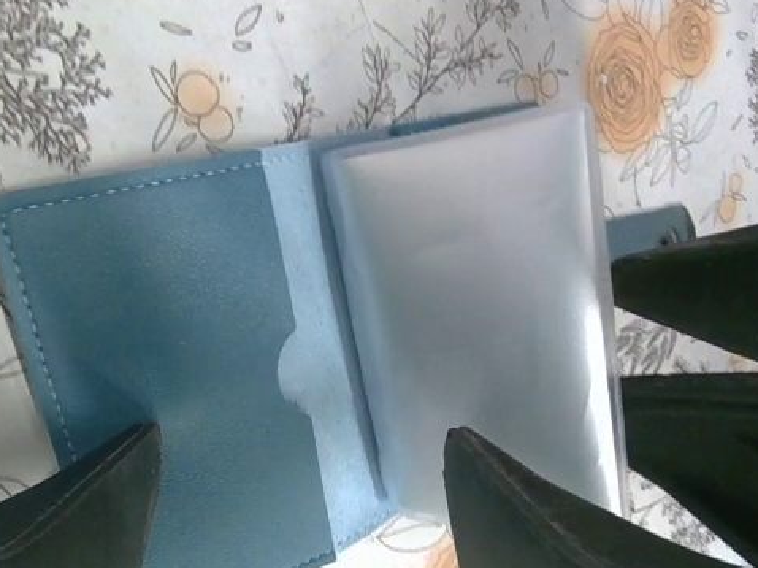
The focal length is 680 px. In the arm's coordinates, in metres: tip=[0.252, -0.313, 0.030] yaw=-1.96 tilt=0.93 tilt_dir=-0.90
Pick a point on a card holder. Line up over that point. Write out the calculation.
Card holder: pixel (181, 303)
Spot straight below the gripper: (262, 423)
Offset right in the picture ≈ -0.019 m
Offset up in the picture ≈ 0.029 m
Picture right, in the arm's axes = (cos(yaw), sin(yaw)) = (cos(-1.96), sin(-1.96)) = (-0.379, -0.925)
Picture up, in the arm's axes = (-sin(yaw), cos(yaw)) = (0.925, -0.379)
Move = offset right × picture right + offset up × picture up = -0.019 × (-0.379, -0.925) + 0.029 × (0.925, -0.379) = (0.034, 0.007) m
New position = tip + move = (0.252, -0.313) + (0.034, 0.007) = (0.286, -0.306) m
Length of the move = √(0.034² + 0.007²) = 0.035 m
Already lined up (within 0.02 m)? 0.035 ≥ 0.02, so no
